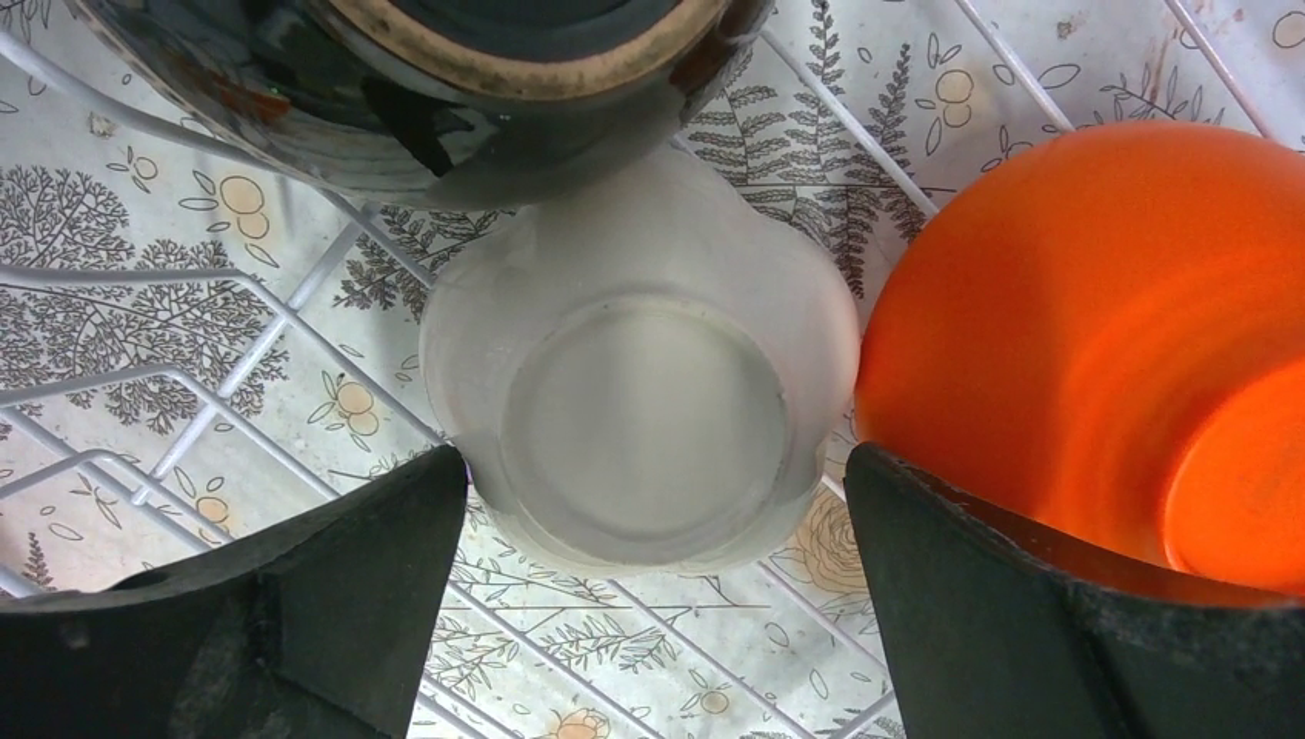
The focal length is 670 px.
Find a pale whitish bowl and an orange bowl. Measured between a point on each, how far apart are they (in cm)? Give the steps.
Pale whitish bowl: at (647, 416), depth: about 12.0 cm
Orange bowl: at (1078, 341), depth: about 11.3 cm
Gap across the image: about 7.5 cm
Depth gap = 12.0 - 11.3 = 0.7 cm
Straight-line distance = sqrt(gap across the image^2 + depth gap^2) = sqrt(7.5^2 + 0.7^2) = 7.5 cm
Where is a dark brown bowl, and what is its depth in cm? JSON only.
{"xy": [463, 76], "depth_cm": 6.8}
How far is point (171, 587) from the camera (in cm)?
7.1
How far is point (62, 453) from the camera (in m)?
0.195
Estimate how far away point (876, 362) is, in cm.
14.7
